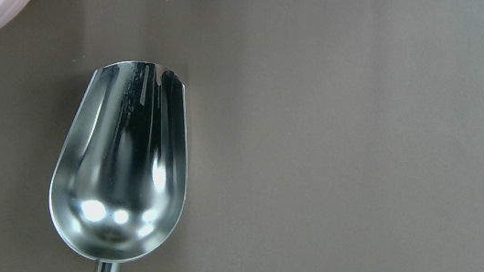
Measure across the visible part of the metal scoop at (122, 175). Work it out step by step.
Physical span ~ 15.1 cm
Edges: (95, 259), (160, 65)
Span in the image = sqrt((160 - 95)**2 + (259 - 65)**2) = 205 px
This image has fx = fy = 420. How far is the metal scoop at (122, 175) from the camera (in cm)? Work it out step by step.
Distance = focal length * physical span / span in the image = 420 * 15.1 / 205 = 30.9 cm
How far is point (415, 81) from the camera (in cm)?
35.5
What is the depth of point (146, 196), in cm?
32.2
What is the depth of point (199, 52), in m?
0.348
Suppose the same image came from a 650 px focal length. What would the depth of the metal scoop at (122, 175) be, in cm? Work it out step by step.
Distance = focal length * physical span / span in the image = 650 * 15.1 / 205 = 47.9 cm
